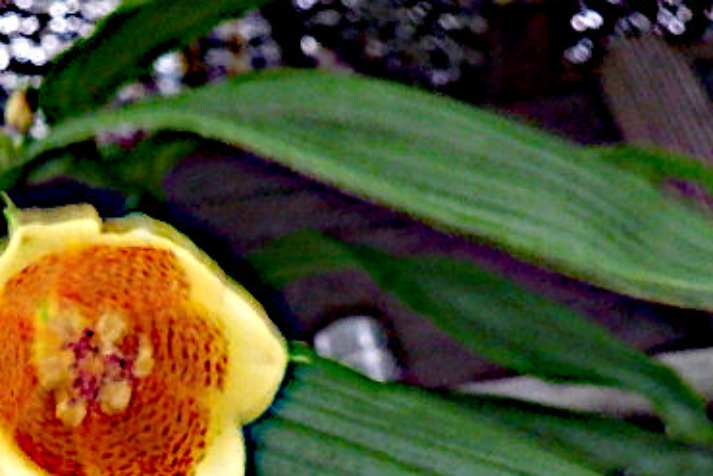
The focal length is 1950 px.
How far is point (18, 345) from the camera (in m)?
0.176
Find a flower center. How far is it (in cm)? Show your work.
Location: (91, 365)
Opposite edges: (37, 370), (153, 357)
Apparent size = sqrt((153 - 37)^2 + (370 - 357)^2) = 117 px
Actual size: about 1.1 cm
Distance from the camera = focal length * actual size / apparent size = 1950 * 1.1 / 117 = 18.3 cm
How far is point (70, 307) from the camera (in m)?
0.183
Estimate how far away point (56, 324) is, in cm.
17.7
